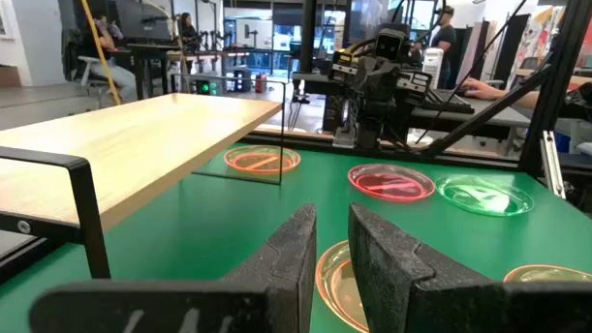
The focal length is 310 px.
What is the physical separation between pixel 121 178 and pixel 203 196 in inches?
12.07

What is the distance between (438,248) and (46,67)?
6.543m

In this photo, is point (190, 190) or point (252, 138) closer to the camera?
point (190, 190)

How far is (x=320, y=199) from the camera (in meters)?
0.525

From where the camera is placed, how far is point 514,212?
0.500m

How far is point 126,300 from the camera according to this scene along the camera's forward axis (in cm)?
3.5

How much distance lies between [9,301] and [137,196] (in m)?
0.225

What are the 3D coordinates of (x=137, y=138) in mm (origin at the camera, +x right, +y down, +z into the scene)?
(-146, -25, 291)

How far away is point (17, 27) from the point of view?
4.835 m

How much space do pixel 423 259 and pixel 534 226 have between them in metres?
0.536

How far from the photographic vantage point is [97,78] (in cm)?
379.8

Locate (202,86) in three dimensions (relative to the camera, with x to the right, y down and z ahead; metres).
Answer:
(-1.323, -1.140, 4.496)

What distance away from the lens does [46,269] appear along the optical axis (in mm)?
340

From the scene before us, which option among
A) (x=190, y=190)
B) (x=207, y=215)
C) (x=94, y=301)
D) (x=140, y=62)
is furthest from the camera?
(x=140, y=62)

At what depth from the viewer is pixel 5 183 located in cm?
20.0

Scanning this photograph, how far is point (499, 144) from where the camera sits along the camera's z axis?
973mm

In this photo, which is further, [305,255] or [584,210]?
[584,210]

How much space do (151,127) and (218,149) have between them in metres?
0.088

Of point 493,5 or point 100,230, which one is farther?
point 493,5

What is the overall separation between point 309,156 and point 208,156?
0.460m

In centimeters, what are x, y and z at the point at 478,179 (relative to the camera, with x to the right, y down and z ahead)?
(37.3, 2.7, 62.9)

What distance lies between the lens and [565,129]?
2.075 m

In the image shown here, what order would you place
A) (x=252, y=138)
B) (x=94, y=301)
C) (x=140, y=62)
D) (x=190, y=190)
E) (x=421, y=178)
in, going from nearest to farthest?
1. (x=94, y=301)
2. (x=190, y=190)
3. (x=421, y=178)
4. (x=252, y=138)
5. (x=140, y=62)
